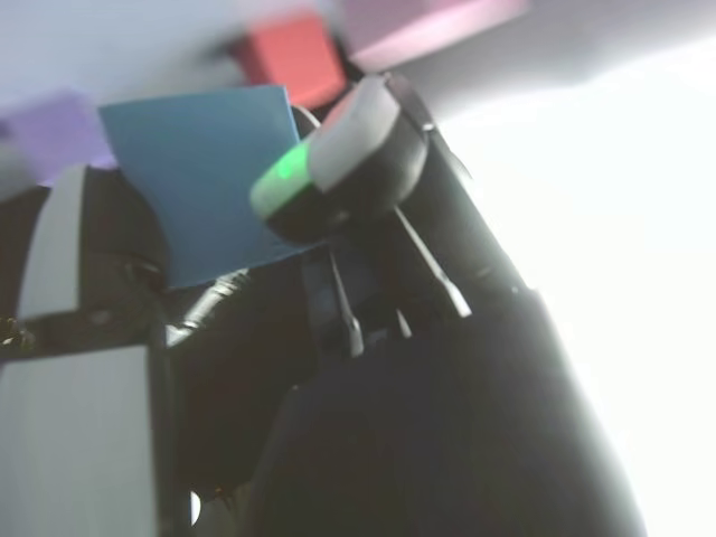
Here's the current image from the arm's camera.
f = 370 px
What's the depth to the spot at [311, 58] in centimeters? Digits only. 28.6
